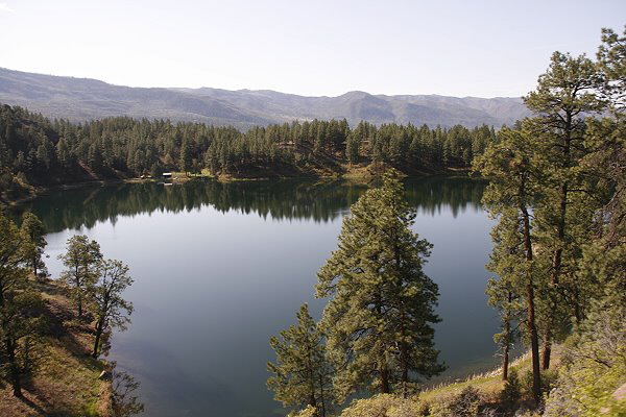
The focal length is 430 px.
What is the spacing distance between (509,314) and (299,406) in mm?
14929

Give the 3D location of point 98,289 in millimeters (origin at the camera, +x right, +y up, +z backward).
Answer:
(-19981, -7535, -39719)

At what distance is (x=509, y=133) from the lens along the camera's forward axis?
1986 centimetres

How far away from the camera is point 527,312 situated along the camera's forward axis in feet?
77.4

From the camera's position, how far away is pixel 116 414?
32.1 m

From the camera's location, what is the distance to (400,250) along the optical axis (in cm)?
2325

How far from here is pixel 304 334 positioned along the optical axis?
26359mm

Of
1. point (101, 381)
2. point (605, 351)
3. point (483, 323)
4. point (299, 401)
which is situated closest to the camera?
point (605, 351)

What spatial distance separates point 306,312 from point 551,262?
1383 centimetres

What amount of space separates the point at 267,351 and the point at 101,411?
1515 cm

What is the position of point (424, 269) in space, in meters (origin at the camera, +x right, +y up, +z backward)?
(16.62, -9.13, -63.75)

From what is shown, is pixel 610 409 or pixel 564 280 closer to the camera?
pixel 610 409

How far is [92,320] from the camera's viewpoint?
159ft

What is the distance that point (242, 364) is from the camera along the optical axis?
39.8 metres

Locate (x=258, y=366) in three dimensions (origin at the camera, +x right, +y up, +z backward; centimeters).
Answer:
(-504, -1456, -3925)

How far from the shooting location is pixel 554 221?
2097cm

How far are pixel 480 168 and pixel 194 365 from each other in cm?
3239

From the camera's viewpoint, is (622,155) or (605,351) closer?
(605,351)

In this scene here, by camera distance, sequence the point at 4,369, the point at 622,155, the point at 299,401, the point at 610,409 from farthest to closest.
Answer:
1. the point at 4,369
2. the point at 299,401
3. the point at 622,155
4. the point at 610,409

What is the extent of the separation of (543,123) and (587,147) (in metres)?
2.49

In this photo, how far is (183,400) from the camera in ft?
115

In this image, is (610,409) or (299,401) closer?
(610,409)

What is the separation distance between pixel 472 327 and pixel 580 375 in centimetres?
3381
